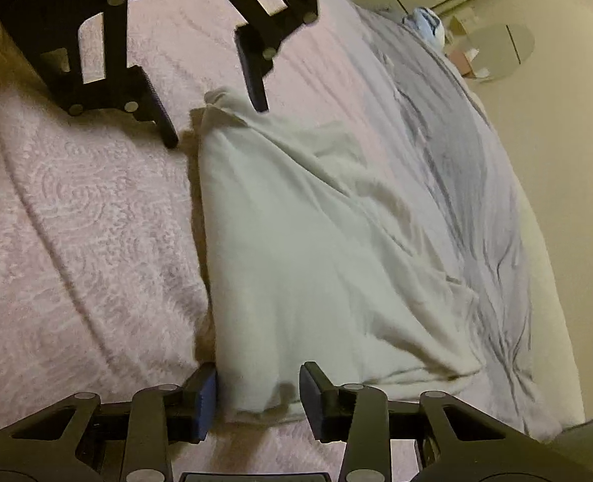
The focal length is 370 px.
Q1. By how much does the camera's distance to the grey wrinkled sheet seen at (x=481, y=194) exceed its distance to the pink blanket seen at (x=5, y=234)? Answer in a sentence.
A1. The grey wrinkled sheet seen at (x=481, y=194) sits 87.5cm further back.

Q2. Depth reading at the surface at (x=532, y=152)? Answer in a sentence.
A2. It's 132.1cm away.

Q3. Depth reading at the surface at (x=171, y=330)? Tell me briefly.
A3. 14.0cm from the camera.

